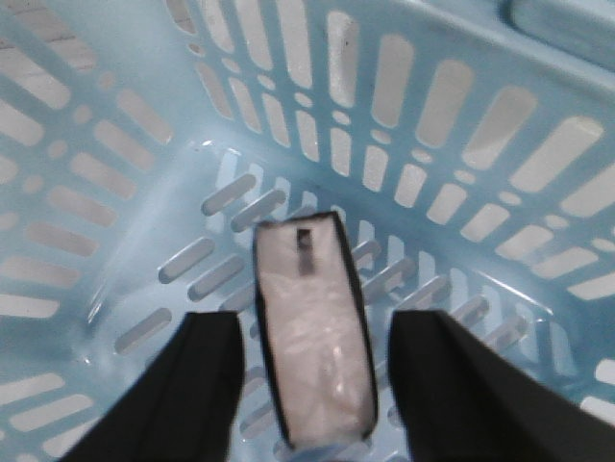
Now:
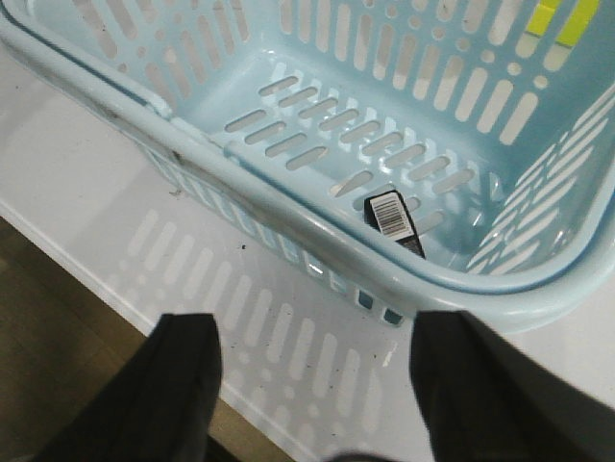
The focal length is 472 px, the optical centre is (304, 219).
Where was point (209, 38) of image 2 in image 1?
[102, 172]
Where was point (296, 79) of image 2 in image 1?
[253, 179]
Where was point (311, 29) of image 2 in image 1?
[262, 122]
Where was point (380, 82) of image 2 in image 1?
[375, 192]
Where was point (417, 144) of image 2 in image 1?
[439, 280]
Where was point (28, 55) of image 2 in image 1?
out of view
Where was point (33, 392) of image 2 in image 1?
hidden
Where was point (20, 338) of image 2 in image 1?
hidden
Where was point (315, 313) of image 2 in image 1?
out of view
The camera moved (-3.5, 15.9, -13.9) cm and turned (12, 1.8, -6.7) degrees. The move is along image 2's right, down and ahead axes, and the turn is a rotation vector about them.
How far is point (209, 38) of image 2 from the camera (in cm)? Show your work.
Match in image 1: (102, 172)
Lens distortion: small
Corrected for the turn = (102, 172) rotated by (-12, -1.8, 6.7) degrees = (86, 247)
Parallax in y = 247 - 38 = 209 px
Pixels from centre = 247 - 219 = 28 px
Depth = (focal length · move down - pixels from centre · move ahead) / parallax = (472 · 15.9 - 28 · (-13.9)) / 209 = (7504.8 - (-389.2)) / 209 = 7894 / 209 = 37.8 cm
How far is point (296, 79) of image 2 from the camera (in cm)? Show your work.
Match in image 1: (253, 179)
Lens distortion: small
Corrected for the turn = (253, 179) rotated by (-12, -1.8, 6.7) degrees = (237, 271)
Parallax in y = 271 - 79 = 192 px
Pixels from centre = 271 - 219 = 52 px
Depth = (focal length · move down - pixels from centre · move ahead) / parallax = (472 · 15.9 - 52 · (-13.9)) / 192 = (7504.8 - (-722.8)) / 192 = 8227.6 / 192 = 42.9 cm
